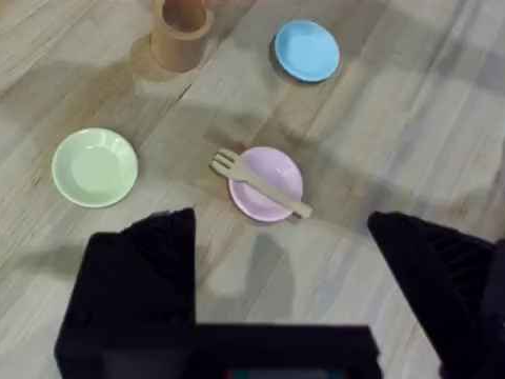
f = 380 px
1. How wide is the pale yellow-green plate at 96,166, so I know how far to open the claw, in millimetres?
around 80 millimetres
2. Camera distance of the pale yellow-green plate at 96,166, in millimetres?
around 372 millimetres
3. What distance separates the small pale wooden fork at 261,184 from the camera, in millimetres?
around 385 millimetres
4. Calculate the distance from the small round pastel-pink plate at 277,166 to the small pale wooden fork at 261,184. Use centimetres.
around 3 centimetres
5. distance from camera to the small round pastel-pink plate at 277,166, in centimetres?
around 40 centimetres
